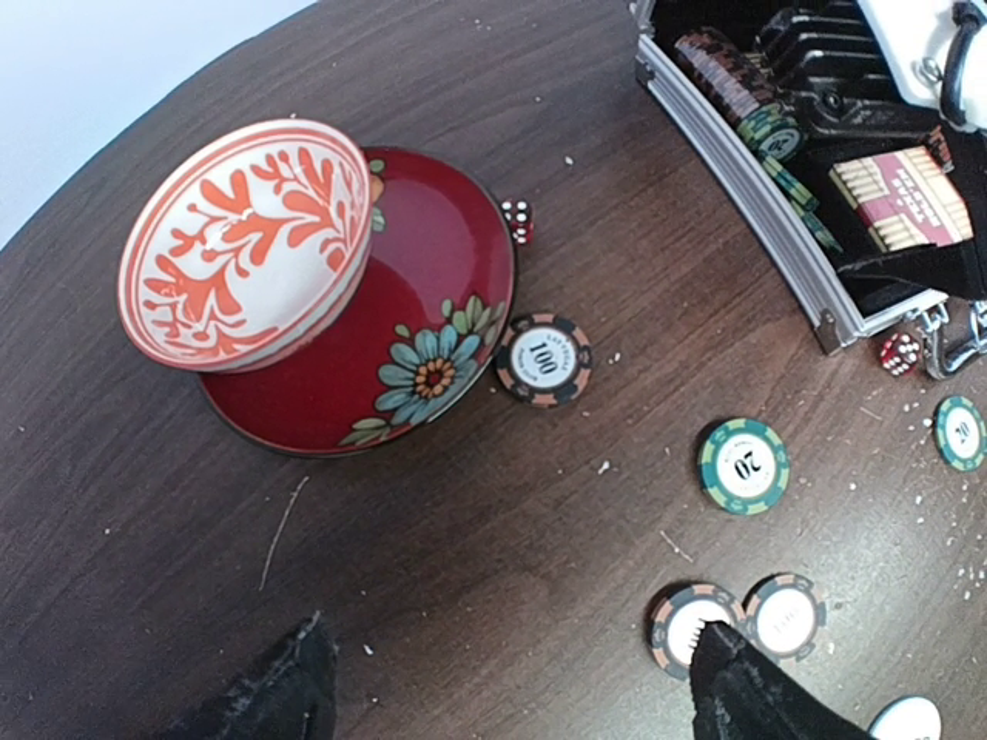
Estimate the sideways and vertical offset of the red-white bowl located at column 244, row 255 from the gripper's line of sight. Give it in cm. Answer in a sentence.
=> To line the gripper up with the red-white bowl located at column 244, row 255, it should move 12.7 centimetres to the left and 5.2 centimetres up.
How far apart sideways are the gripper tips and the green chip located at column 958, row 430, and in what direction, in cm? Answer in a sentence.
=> In the left-right direction, the green chip located at column 958, row 430 is displaced from the claw by 22.9 centimetres to the right.
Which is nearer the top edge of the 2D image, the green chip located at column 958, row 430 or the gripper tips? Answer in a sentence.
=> The green chip located at column 958, row 430 is closer to the top edge than the gripper tips.
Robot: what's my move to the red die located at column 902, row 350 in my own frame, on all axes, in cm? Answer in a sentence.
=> Getting the fingertips onto the red die located at column 902, row 350 requires moving 18.6 centimetres to the right, 2.0 centimetres up and 12.6 centimetres forward.
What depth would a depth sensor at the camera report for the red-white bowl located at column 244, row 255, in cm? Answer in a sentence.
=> The range from the camera to the red-white bowl located at column 244, row 255 is 22.0 centimetres.
